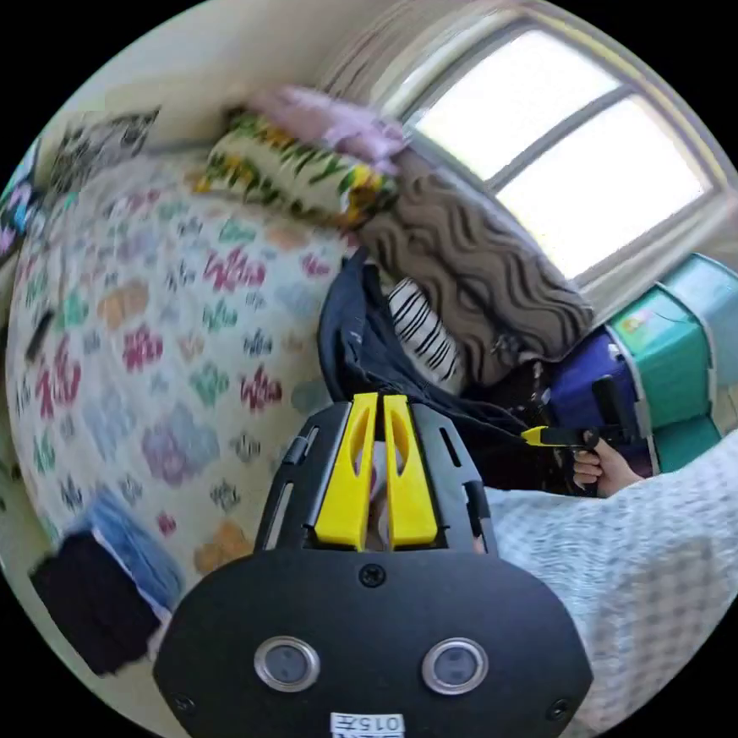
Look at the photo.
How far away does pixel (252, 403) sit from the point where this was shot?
Close to 609mm.

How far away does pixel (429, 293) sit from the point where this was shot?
Close to 1144mm.

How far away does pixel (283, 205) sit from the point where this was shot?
Close to 1038mm.

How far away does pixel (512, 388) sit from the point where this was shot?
Close to 946mm.

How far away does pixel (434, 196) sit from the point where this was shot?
Close to 990mm.

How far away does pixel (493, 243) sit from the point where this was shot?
Close to 920mm.

